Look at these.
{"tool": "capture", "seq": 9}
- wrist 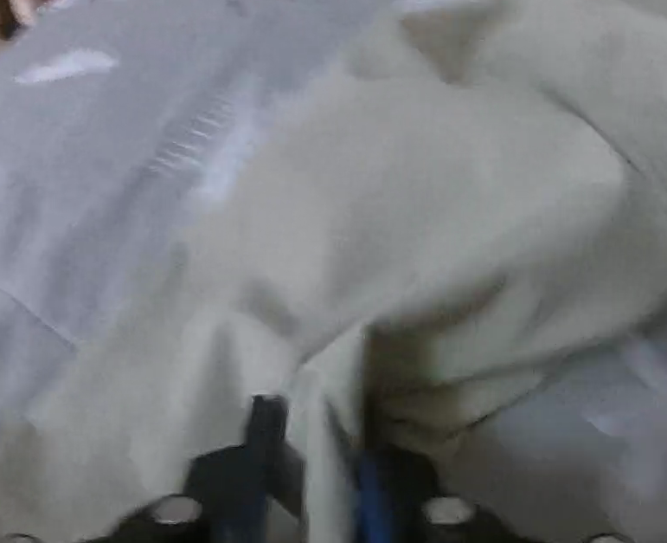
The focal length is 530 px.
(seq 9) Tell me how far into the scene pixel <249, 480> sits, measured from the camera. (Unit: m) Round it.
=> About 0.09 metres from the camera.
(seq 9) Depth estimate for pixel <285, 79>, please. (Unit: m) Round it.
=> About 0.24 metres.
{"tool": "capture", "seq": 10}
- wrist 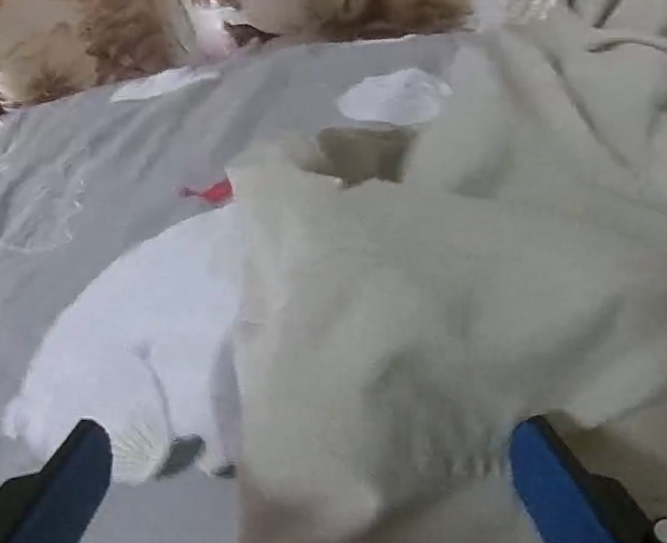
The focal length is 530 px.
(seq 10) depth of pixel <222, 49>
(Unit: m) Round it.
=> It's 0.34 metres away.
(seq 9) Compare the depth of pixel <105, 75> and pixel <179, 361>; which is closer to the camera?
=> The closer one is pixel <179, 361>.
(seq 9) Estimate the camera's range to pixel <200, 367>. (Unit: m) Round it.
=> Close to 0.13 metres.
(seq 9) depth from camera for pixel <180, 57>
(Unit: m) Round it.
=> Looks like 0.27 metres.
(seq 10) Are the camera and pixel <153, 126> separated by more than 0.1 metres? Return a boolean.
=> True
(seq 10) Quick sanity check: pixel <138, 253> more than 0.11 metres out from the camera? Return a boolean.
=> True
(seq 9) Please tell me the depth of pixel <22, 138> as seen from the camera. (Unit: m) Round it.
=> Looks like 0.24 metres.
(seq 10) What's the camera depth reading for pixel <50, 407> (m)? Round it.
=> Depth: 0.17 metres.
